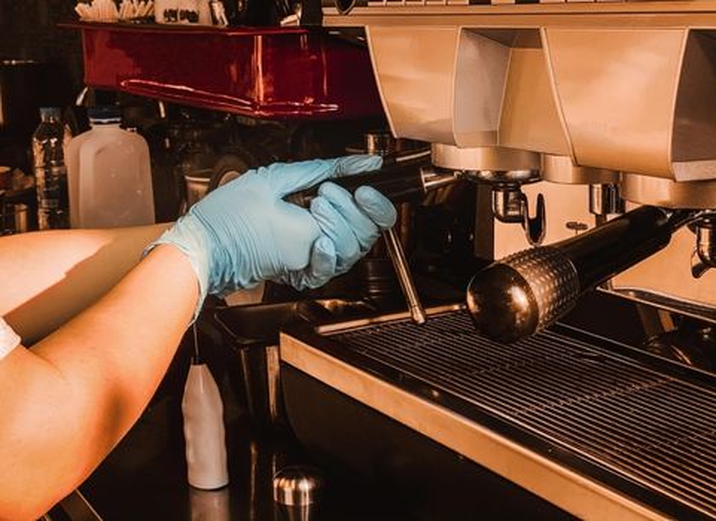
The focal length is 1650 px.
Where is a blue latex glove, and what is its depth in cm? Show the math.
Position in the image: (282, 227)
Endpoints: (151, 247), (389, 203)
Apparent size = sqrt((389 - 151)^2 + (247 - 203)^2) = 242 px
Actual size: about 17.0 cm
Depth = focal length * actual size / apparent size = 1650 * 17.0 / 242 = 115.9 cm
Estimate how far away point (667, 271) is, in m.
1.198
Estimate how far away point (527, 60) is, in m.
1.003
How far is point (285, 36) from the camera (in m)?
1.400
